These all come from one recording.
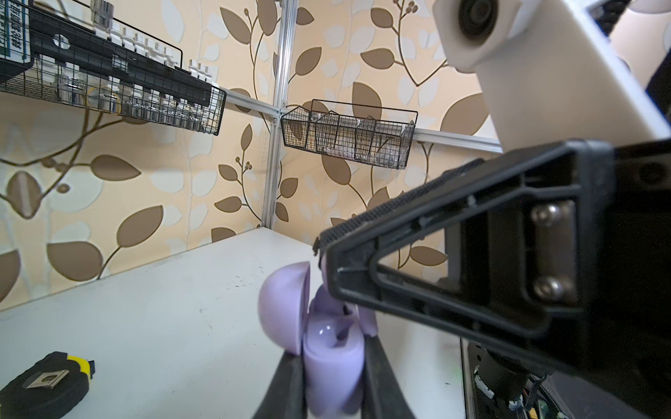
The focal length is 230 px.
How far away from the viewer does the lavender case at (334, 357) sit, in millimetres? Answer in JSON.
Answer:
{"value_mm": 68}
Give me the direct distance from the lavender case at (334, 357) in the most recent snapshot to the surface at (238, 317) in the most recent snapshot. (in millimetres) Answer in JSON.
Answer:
{"value_mm": 459}
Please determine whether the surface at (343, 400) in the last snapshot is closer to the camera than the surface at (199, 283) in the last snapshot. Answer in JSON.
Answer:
{"value": true}
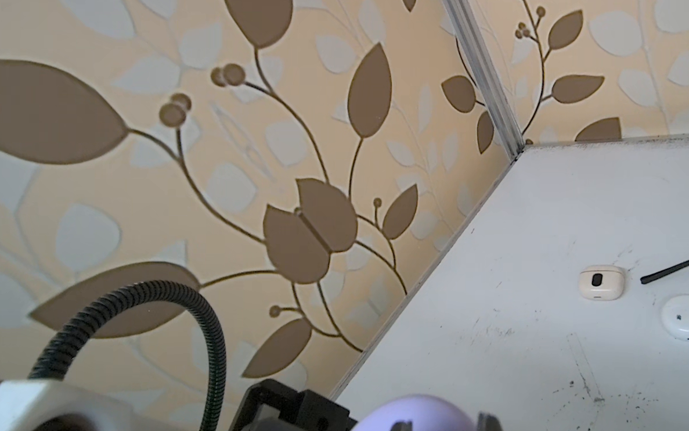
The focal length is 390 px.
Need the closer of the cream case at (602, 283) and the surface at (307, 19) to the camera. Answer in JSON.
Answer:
{"value": "cream case at (602, 283)"}
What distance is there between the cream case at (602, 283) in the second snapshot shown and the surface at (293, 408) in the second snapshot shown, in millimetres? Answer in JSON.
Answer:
{"value_mm": 400}
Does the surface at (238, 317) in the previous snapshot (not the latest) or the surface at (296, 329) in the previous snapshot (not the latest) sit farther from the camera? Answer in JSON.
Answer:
{"value": "surface at (238, 317) in the previous snapshot (not the latest)"}
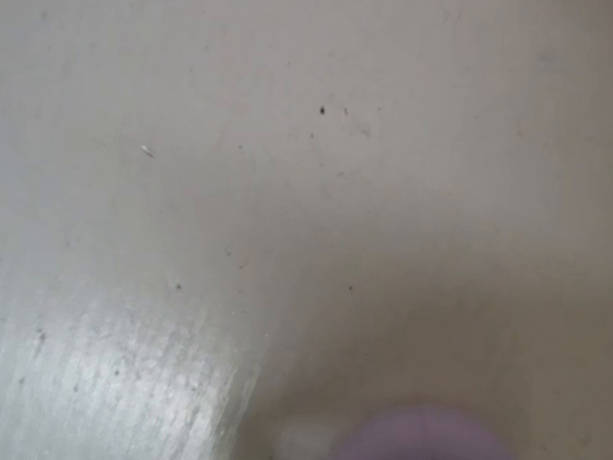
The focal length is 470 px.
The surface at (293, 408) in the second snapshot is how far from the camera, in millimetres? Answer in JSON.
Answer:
{"value_mm": 191}
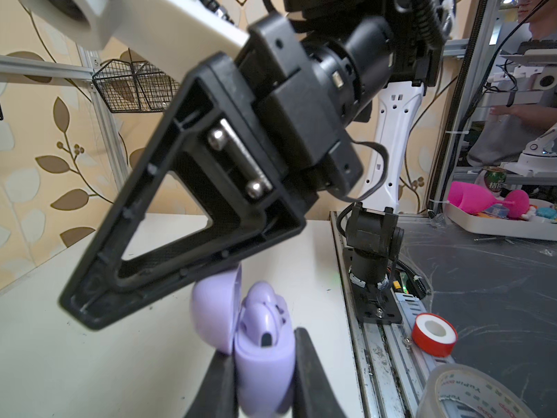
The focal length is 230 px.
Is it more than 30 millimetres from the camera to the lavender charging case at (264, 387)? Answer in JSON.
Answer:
{"value": true}
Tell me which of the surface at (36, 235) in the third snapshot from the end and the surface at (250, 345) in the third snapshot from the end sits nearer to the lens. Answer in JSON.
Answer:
{"value": "surface at (36, 235) in the third snapshot from the end"}
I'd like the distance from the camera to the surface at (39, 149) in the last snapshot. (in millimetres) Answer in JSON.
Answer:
{"value_mm": 554}
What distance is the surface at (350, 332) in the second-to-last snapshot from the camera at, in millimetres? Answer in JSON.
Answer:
{"value_mm": 110}
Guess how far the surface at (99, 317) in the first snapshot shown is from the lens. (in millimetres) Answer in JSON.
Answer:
{"value_mm": 402}
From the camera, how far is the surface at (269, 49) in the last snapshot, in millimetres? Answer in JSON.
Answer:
{"value_mm": 73}
